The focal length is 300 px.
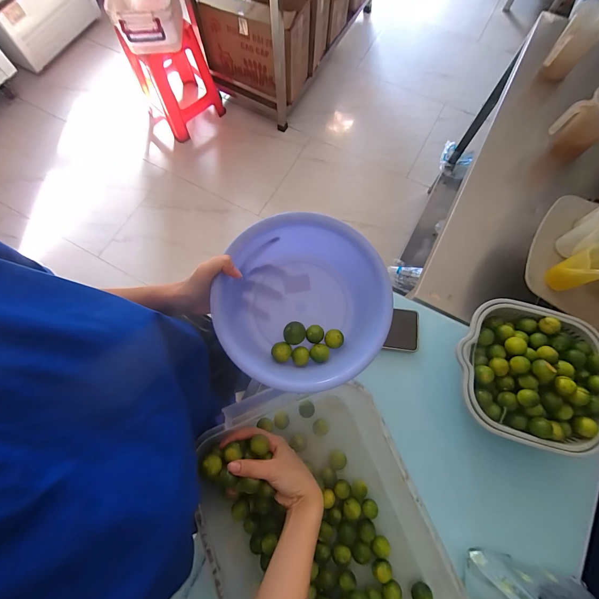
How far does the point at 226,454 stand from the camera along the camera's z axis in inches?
15.52

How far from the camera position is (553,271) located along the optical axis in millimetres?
505

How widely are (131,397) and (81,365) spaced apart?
4.7cm

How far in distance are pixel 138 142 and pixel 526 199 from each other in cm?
179.9

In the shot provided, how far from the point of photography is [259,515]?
449mm

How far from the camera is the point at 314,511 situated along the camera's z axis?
0.368 meters

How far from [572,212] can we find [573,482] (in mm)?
464

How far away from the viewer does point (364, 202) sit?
1.477 meters

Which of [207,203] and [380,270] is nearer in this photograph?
[380,270]

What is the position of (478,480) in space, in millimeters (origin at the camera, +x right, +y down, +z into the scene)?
(321, 325, 540)

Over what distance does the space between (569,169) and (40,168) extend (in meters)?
2.236

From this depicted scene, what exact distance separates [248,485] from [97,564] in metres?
0.228

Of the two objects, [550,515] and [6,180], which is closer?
[550,515]

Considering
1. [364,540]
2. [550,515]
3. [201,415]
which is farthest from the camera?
[550,515]

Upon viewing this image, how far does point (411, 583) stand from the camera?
1.421 feet

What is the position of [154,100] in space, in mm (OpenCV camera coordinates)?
(-723, -988, 1490)

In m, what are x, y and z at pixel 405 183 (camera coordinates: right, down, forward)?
(0.529, -0.582, 1.505)

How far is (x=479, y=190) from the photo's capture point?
838 millimetres

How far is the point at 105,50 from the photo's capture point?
1782 mm

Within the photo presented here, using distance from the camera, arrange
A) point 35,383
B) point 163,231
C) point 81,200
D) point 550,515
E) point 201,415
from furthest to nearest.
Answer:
point 81,200 → point 163,231 → point 550,515 → point 201,415 → point 35,383

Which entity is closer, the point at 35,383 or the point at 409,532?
the point at 35,383

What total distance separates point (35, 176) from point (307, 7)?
155.9 centimetres

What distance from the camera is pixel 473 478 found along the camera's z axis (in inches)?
21.41
